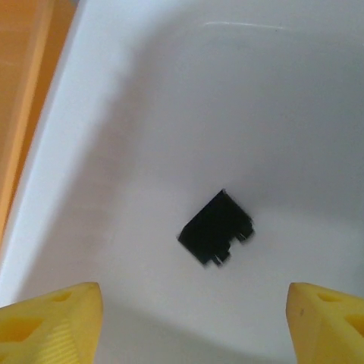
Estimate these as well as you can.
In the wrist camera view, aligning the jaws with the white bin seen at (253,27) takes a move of 4 centimeters to the right and 8 centimeters up.
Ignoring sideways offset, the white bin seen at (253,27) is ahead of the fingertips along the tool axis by 12 centimeters.
